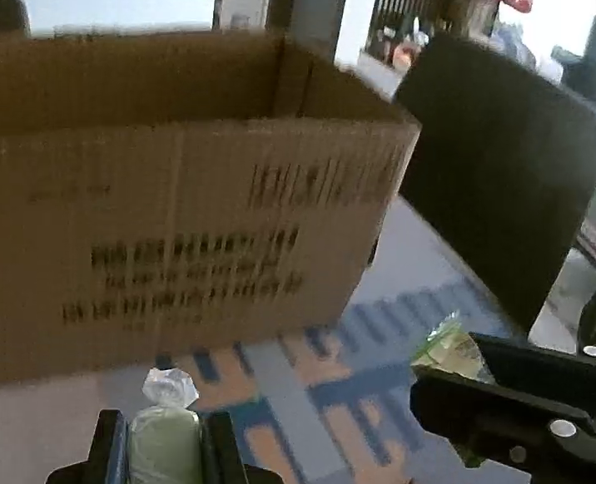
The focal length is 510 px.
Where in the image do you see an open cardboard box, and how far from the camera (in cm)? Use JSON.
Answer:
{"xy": [161, 197], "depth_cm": 20.8}

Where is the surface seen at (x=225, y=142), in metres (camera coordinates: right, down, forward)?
(-0.028, -0.041, 0.204)

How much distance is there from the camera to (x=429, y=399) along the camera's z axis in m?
0.139

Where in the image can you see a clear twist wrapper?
(165,458)

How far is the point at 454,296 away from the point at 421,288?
0.099 feet

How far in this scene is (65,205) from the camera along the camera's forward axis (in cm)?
18.7

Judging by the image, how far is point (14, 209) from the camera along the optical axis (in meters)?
0.177

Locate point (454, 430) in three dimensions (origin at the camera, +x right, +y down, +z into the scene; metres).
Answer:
(0.046, 0.050, 0.133)

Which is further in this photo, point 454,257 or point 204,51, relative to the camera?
point 454,257

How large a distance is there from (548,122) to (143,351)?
68.0 cm

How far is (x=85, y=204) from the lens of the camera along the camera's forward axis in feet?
0.630

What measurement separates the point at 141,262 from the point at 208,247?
33mm

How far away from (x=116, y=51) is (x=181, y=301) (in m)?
0.166

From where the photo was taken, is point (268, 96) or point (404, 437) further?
point (268, 96)

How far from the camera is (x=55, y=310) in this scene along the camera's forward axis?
22.0 centimetres

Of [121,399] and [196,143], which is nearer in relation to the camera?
[196,143]

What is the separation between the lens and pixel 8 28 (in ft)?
1.968

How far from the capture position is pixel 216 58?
13.01 inches

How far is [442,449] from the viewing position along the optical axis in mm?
286
